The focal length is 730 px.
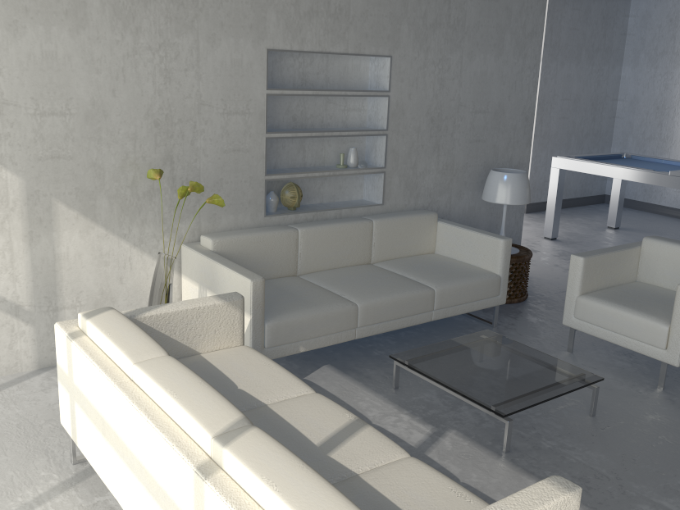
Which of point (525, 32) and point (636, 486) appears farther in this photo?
point (525, 32)

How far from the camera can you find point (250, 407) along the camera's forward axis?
8.92 feet

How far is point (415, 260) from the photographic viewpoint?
4.77 meters

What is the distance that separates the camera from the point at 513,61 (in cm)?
539

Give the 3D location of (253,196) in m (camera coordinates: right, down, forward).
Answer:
(-0.52, -0.35, 4.35)

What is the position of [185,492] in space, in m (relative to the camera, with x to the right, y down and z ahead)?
(-0.41, 0.63, 1.96)

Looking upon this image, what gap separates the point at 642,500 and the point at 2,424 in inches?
108

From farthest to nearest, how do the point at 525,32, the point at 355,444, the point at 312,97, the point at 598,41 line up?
the point at 598,41, the point at 525,32, the point at 312,97, the point at 355,444

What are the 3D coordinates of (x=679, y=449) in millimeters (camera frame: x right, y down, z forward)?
(1536, 881, 3250)

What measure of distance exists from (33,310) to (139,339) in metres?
1.48

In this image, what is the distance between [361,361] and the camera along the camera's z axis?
4088 millimetres

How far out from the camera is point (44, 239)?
12.1ft

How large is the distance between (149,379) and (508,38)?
406 cm

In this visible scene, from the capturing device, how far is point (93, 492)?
279 cm

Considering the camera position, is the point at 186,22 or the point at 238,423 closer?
the point at 238,423

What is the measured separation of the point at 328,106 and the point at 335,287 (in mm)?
1314

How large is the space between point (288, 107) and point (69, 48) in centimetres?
143

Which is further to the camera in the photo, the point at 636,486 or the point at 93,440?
the point at 636,486

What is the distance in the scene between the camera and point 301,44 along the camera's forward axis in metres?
4.30

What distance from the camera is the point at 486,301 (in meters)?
4.57

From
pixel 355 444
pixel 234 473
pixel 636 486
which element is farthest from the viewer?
pixel 636 486

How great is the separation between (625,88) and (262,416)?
7.80 metres

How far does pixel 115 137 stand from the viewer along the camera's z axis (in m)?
3.79
